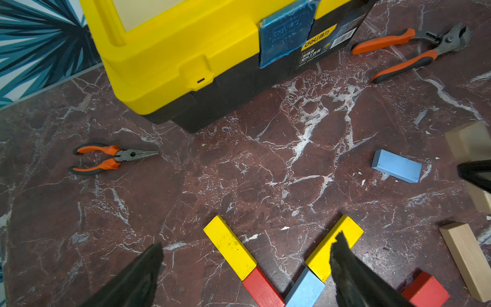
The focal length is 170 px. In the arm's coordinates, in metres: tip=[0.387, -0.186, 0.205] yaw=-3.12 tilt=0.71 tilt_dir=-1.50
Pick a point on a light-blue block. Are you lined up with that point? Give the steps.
Light-blue block: pixel (389, 163)
Where the gripper would land if lowered vertically: (250, 215)
Gap right in the picture: about 0.217 m
Gap up in the picture: about 0.072 m
Picture right, in the arm's axes = (cos(yaw), sin(yaw)) = (cos(-3.12), sin(-3.12)) = (-1.000, -0.022)
Picture up, in the arm's axes = (-sin(yaw), cos(yaw)) = (0.022, -1.000)
Move = gap right * picture right + gap up * picture up = 0.217 * (-1.000, -0.022) + 0.072 * (0.022, -1.000) = (-0.215, -0.077) m
Target = tip + move = (0.387, -0.186) + (-0.215, -0.077) = (0.172, -0.263) m
Length of the move = sqrt((-0.215)^2 + (-0.077)^2) = 0.228 m
Lined up (within 0.02 m)? 0.228 >= 0.02, so no
